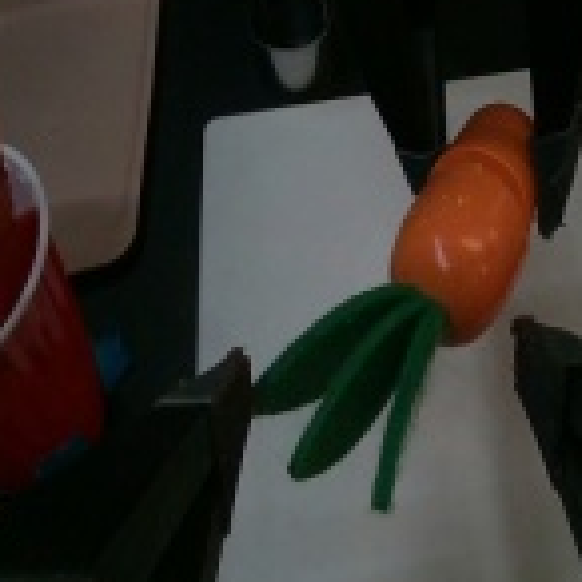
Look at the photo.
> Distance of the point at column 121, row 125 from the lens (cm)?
43.5 centimeters
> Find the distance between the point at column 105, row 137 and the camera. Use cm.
43.2 centimeters
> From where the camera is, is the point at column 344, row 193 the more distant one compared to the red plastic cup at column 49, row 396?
yes
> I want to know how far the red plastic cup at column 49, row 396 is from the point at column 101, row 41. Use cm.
26.2 centimeters
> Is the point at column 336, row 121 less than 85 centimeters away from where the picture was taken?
yes
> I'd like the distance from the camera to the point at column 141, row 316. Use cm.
36.9 centimeters
